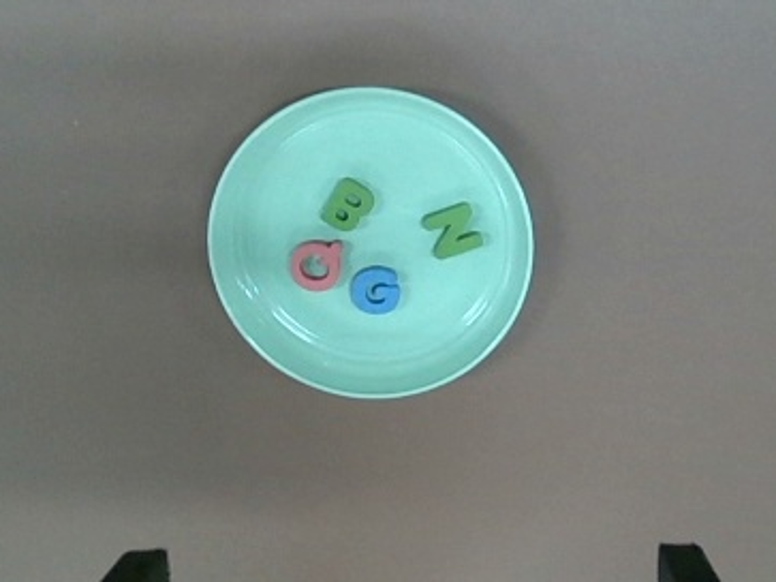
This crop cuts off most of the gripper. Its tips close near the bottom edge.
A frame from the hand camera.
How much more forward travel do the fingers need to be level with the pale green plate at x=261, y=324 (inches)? I'd say 14.4 inches.
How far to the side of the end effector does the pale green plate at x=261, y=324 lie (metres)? It's 0.118 metres to the left.
